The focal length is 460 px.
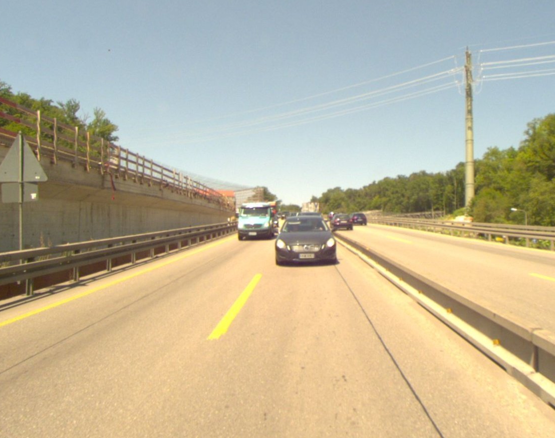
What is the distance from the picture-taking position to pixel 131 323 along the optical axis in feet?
24.3

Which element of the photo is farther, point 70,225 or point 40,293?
point 70,225

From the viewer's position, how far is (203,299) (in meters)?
9.14

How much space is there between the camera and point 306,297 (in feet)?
28.8

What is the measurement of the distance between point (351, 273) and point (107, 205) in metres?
16.9

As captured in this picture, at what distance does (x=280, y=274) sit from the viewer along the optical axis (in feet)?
40.7

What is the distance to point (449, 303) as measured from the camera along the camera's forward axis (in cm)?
585

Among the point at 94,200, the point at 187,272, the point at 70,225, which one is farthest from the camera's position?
the point at 94,200

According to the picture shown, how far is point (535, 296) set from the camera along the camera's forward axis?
838 cm

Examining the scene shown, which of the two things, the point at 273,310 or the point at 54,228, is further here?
the point at 54,228

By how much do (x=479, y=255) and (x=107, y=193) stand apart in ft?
55.7

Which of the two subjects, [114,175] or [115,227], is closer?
[114,175]

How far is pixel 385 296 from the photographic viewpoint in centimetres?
879

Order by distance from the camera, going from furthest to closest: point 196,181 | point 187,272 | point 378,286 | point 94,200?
point 196,181
point 94,200
point 187,272
point 378,286

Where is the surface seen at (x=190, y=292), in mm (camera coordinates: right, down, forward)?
(-1866, 1601, 10065)

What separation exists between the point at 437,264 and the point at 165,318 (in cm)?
914

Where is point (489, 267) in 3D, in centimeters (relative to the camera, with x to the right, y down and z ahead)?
(617, 139, 1285)

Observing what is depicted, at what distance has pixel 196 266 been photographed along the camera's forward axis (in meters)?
15.0

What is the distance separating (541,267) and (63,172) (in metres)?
16.9

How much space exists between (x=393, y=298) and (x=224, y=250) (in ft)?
44.3

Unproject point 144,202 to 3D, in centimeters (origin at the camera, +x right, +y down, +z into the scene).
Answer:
(-831, -100, 2939)

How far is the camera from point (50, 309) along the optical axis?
29.2 feet

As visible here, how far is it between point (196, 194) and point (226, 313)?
34652 mm
